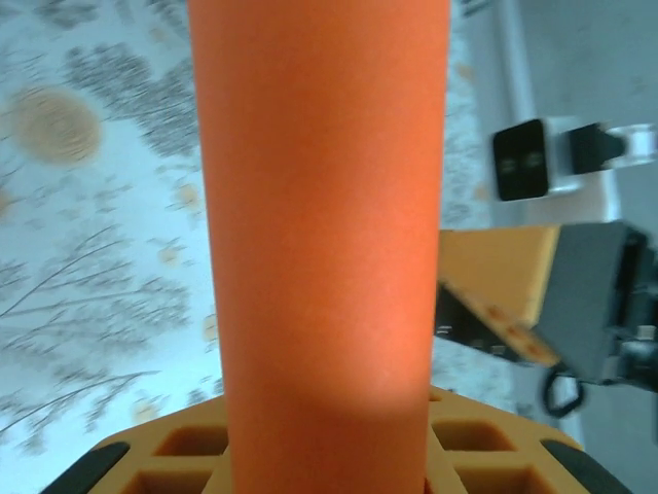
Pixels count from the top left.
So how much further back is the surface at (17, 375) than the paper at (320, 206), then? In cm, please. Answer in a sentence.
The depth offset of the surface at (17, 375) relative to the paper at (320, 206) is 14.3 centimetres.
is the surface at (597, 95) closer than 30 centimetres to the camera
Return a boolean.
false
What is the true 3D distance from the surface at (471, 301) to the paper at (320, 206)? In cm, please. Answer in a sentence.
The straight-line distance between the surface at (471, 301) and the paper at (320, 206) is 12.0 centimetres.
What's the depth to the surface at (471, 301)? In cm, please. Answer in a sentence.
In camera coordinates, the surface at (471, 301) has a depth of 14.6 centimetres.
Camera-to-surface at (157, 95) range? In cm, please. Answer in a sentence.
Seen from the camera, the surface at (157, 95) lies at a depth of 25.3 centimetres.
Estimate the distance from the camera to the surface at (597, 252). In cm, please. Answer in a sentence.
In this image, the depth of the surface at (597, 252) is roughly 14.0 centimetres.
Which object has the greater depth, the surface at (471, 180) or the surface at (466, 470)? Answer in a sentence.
From the camera's viewpoint, the farther of the surface at (471, 180) and the surface at (466, 470) is the surface at (471, 180).
